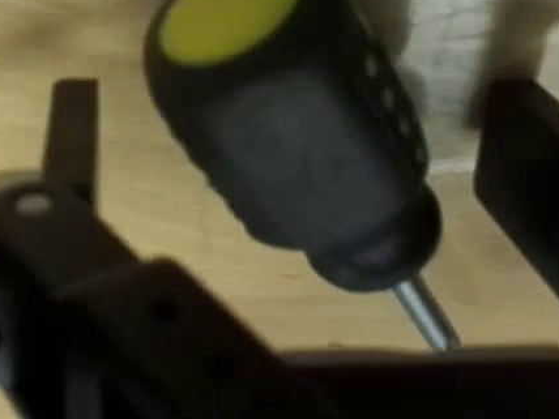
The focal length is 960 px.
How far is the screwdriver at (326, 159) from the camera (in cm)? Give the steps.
Actual size ≈ 3.3 cm
Opposite edges: (233, 213), (414, 108)
Apparent size = √((414 − 233)² + (213 − 108)²) = 209 px
Distance = focal length × actual size ÷ apparent size = 960 × 3.3 ÷ 209 = 15.2 cm
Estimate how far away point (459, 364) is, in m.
0.094
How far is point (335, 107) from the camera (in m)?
0.139
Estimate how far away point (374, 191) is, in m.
0.147
